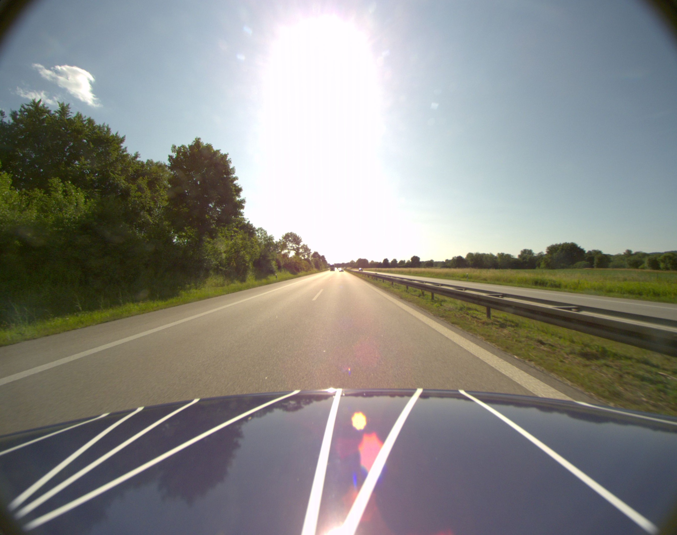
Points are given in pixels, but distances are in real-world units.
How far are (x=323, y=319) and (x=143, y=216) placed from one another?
3361 cm

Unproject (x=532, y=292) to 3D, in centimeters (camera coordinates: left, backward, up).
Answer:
(-1394, -1724, -160)

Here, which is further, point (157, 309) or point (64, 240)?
point (64, 240)

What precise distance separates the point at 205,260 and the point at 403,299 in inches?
723

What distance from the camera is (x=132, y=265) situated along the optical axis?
13.5 m

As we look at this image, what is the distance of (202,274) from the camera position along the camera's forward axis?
70.1 ft

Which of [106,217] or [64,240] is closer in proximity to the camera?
[64,240]

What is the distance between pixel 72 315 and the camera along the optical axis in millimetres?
9427

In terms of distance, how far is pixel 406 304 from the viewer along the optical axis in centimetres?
1027

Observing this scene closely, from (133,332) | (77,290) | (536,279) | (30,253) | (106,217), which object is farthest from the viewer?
(536,279)

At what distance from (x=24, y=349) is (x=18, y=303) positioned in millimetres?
5307

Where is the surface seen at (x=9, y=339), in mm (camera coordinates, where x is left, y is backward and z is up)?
(8438, -6078, -1772)

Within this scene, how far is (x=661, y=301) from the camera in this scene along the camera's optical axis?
12.3 m

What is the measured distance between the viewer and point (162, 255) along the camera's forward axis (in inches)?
654

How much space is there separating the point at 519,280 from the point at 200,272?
33.0 meters

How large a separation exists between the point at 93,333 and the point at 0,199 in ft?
36.7

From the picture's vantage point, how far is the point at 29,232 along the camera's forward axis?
9.42 meters

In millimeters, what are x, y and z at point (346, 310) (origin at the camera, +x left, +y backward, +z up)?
(-272, -9397, -1577)

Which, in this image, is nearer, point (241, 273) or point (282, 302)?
point (282, 302)

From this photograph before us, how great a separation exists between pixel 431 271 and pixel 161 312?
168ft

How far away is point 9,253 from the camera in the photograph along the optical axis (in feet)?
28.7

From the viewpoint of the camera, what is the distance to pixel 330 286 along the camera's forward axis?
2110 centimetres

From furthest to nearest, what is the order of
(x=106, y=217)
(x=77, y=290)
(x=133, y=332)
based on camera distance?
(x=106, y=217)
(x=77, y=290)
(x=133, y=332)
